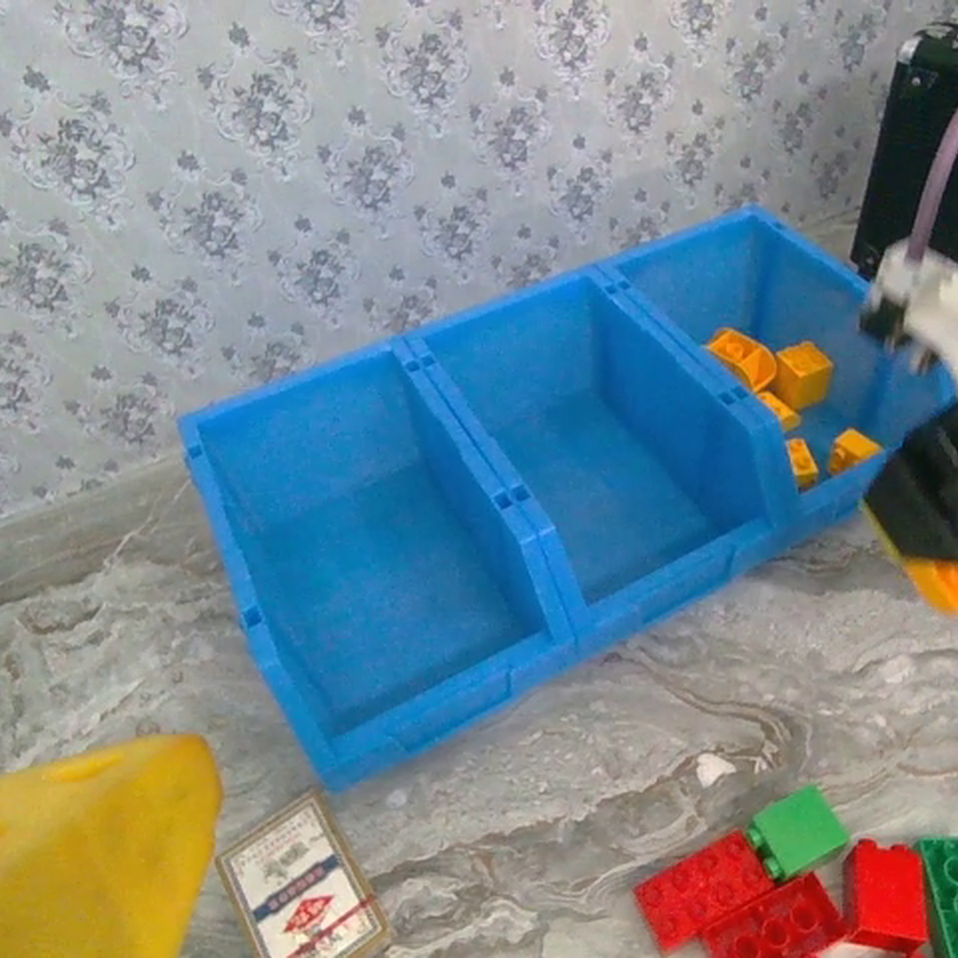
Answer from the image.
Before I do anything, I need to know how wide the smaller green brick at (797, 833) is. No need to be exact. Close to 4 centimeters.
What's the camera's distance to the smaller green brick at (797, 833)? No need to be exact. Depth: 39 centimeters.
Report the depth value at the small printed card. No need to be exact. Approximately 39 centimeters.
